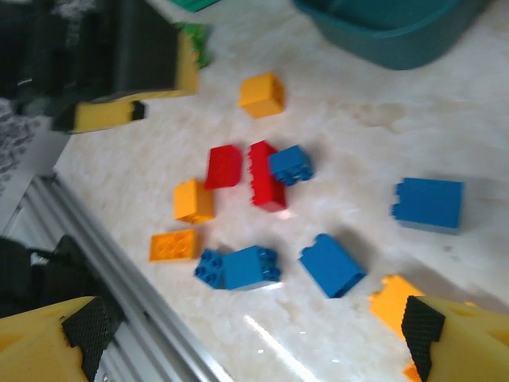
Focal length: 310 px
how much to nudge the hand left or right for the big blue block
119 mm right
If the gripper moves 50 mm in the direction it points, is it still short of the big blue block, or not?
yes
